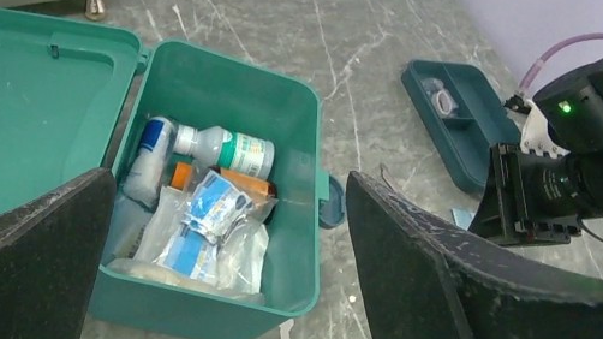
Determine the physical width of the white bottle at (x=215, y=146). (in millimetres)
About 36 millimetres, judging by the image.
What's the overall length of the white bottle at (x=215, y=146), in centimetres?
close to 9.7 centimetres
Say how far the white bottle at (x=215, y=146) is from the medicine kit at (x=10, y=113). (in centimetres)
Approximately 18.4 centimetres.
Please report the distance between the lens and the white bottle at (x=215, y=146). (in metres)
It's 0.462 metres away.
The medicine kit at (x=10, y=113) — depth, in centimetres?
36.6 centimetres.
